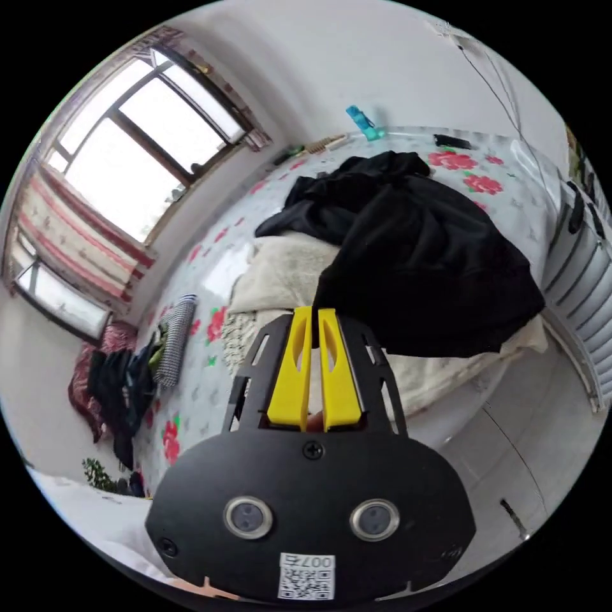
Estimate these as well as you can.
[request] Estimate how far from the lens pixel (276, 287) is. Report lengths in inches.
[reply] 19.6
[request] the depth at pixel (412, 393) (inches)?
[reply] 11.3
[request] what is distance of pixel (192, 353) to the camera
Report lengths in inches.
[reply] 31.8
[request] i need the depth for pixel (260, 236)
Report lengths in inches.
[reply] 23.7
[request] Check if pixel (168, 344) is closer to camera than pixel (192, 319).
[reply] yes
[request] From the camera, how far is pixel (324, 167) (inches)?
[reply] 40.0
